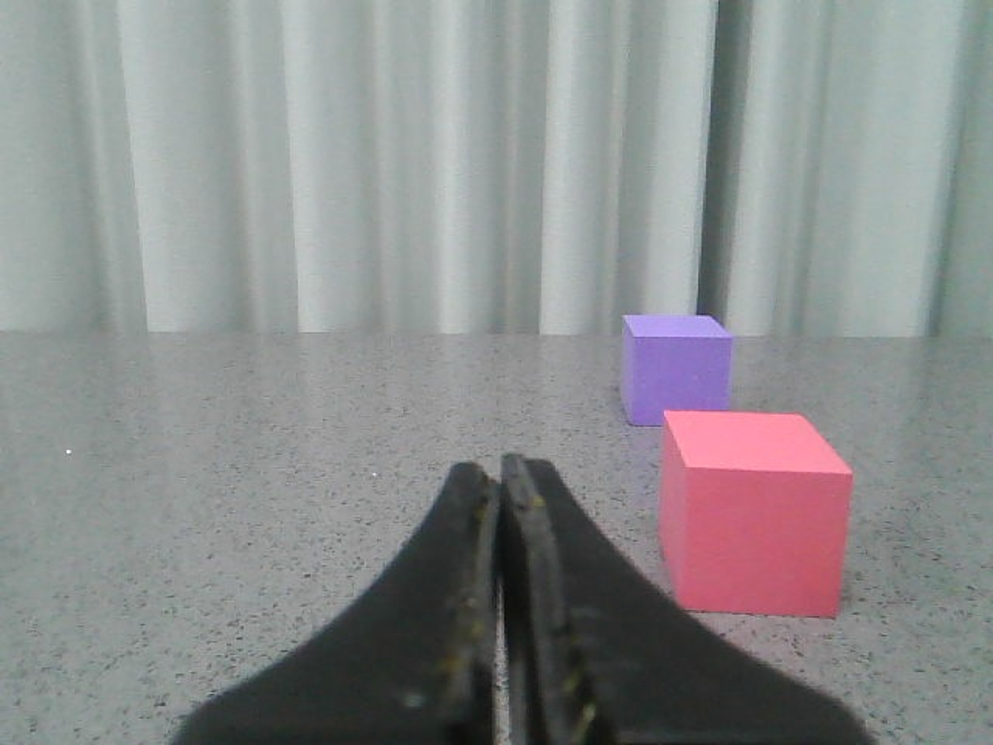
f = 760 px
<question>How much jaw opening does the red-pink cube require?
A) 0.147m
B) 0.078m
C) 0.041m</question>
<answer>B</answer>
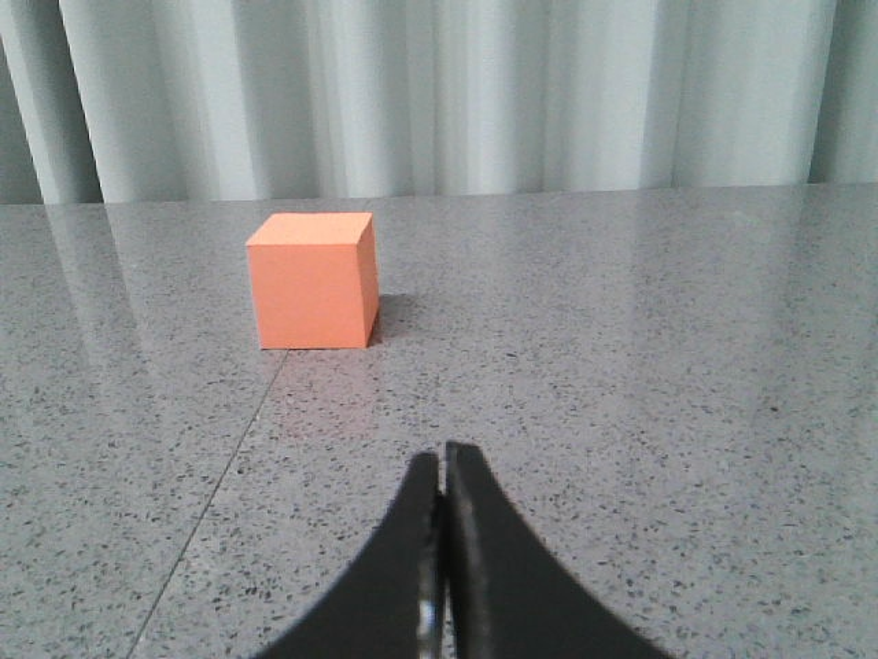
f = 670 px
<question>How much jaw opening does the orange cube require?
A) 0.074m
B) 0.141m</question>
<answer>A</answer>
